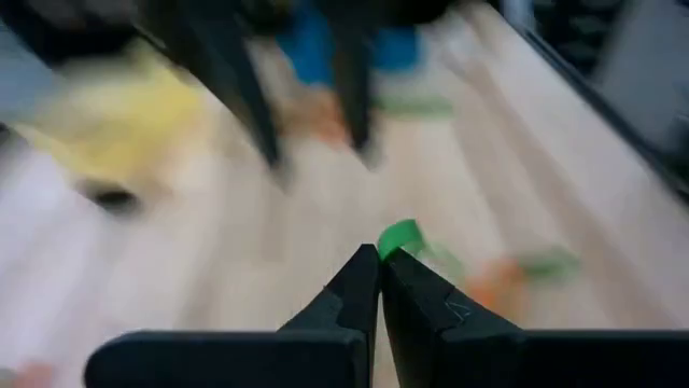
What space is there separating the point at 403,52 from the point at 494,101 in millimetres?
137

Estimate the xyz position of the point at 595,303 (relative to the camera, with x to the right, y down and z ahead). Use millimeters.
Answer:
(163, 70, 226)

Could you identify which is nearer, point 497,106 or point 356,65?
point 356,65

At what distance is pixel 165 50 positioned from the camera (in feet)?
0.432

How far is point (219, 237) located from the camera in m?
0.313

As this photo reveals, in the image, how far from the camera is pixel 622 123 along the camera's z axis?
332 mm

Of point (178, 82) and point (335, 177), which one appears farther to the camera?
point (178, 82)

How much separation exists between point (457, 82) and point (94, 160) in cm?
43.4

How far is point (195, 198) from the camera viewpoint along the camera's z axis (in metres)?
0.353

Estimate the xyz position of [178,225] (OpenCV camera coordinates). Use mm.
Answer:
(-162, 27, 332)

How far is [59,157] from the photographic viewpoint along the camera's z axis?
1.260 ft

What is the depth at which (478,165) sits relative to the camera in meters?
0.326

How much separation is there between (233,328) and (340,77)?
20.6cm

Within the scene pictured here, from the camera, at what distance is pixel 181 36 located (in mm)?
121

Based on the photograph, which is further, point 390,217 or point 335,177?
point 335,177

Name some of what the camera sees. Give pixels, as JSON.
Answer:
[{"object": "band", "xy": [401, 236]}]

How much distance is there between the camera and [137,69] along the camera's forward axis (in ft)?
1.689

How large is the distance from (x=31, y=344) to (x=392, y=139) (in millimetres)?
357
